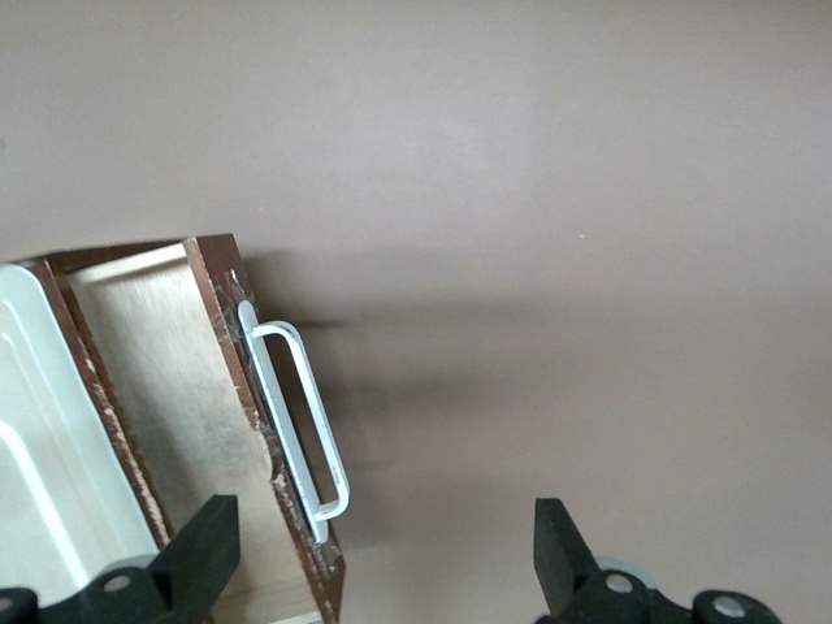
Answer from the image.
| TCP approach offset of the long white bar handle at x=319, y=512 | 16.0 centimeters |
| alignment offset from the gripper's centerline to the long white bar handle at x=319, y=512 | 5.5 centimeters to the left, 10.6 centimeters down |
